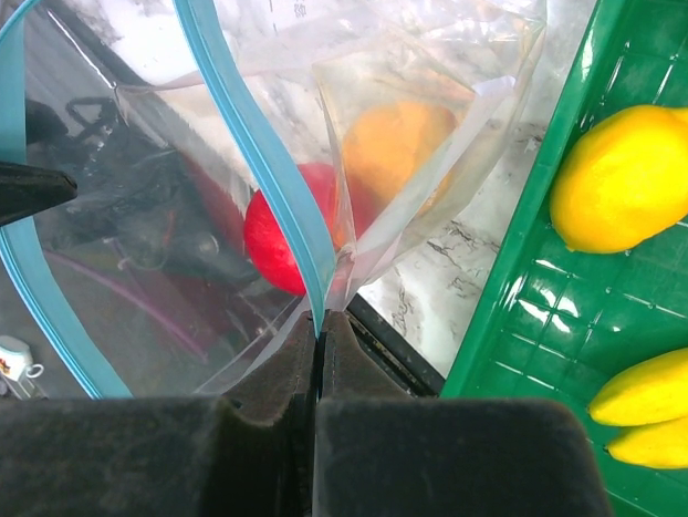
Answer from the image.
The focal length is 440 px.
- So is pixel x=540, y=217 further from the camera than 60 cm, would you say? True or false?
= False.
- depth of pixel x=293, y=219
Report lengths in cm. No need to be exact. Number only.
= 12
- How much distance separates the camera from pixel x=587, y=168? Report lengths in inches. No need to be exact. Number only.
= 9
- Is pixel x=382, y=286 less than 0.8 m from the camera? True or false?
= True.
